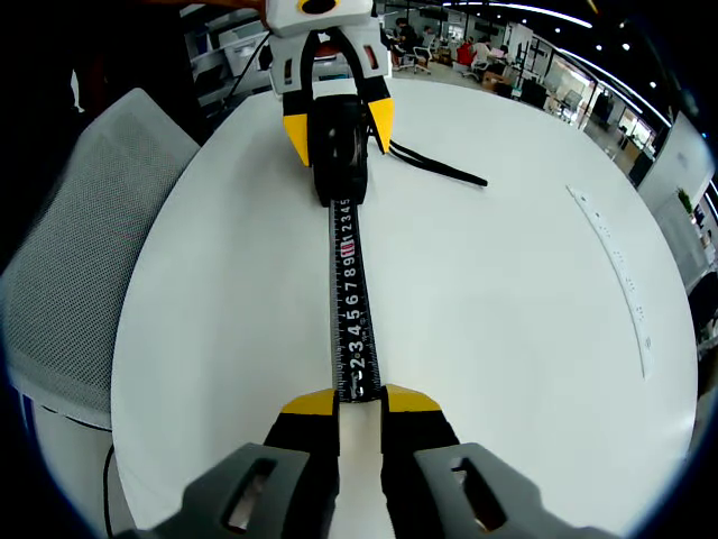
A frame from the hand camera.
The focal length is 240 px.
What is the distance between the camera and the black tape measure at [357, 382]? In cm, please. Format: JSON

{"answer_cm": 12}

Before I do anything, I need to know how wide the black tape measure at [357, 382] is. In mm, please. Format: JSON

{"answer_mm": 22}

